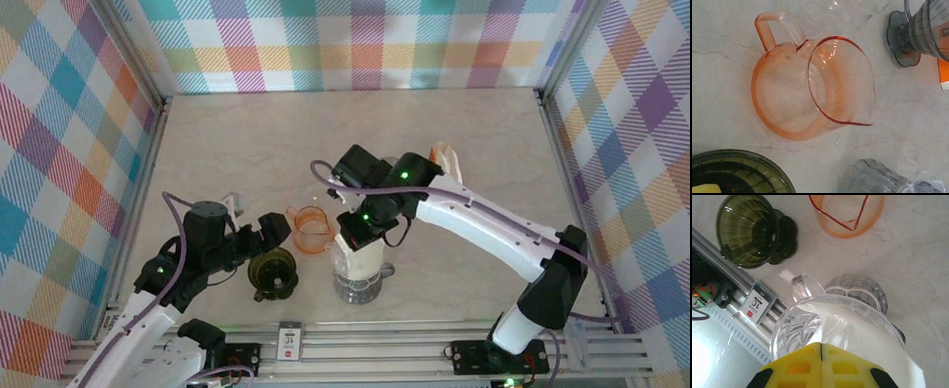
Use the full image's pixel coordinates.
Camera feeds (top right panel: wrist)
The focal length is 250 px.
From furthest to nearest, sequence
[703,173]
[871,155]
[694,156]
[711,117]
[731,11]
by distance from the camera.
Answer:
[871,155] → [731,11] → [711,117] → [703,173] → [694,156]

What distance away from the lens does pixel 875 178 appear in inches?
10.97

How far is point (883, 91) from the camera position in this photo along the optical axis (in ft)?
1.22

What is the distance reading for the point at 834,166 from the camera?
0.30 meters

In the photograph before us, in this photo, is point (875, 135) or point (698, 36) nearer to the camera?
point (698, 36)

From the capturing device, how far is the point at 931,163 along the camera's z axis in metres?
0.43

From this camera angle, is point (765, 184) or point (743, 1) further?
point (743, 1)

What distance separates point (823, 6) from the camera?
319mm

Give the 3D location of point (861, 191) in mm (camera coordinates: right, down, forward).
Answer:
(46, 107, 274)

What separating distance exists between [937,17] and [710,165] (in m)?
0.36

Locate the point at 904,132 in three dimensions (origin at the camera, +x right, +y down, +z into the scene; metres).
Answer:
(0.137, 0.058, 0.393)

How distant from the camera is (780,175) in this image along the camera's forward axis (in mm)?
161

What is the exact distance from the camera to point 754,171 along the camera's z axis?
0.16m

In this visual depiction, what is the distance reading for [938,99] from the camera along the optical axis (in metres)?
0.47

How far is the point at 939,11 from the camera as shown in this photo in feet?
1.18

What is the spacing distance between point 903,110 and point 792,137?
20.6 centimetres

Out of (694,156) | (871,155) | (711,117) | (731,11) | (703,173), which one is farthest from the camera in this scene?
(871,155)

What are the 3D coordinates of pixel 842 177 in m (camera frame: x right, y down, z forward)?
(0.027, 0.101, 0.307)

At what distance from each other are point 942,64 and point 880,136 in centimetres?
22.7

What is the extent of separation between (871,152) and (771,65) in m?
0.18

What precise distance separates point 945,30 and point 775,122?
0.29m

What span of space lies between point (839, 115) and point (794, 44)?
11.7 centimetres

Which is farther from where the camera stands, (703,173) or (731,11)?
(731,11)
